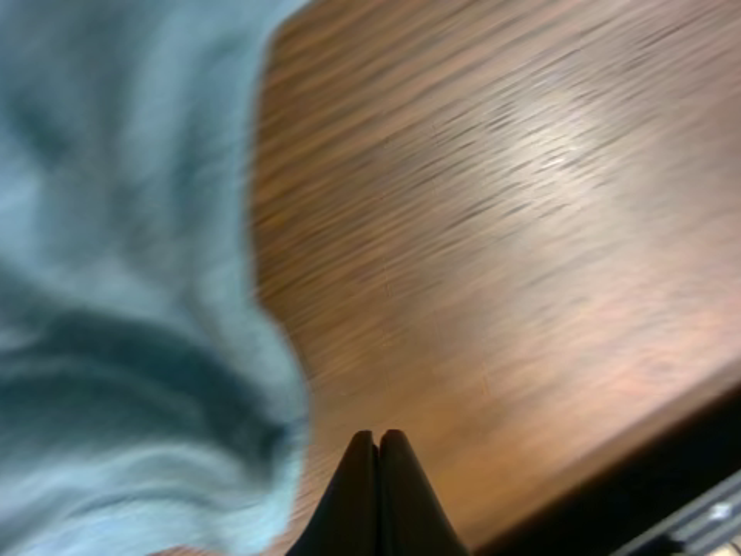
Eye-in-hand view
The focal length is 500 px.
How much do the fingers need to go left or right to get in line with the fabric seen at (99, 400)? left 4.8 cm
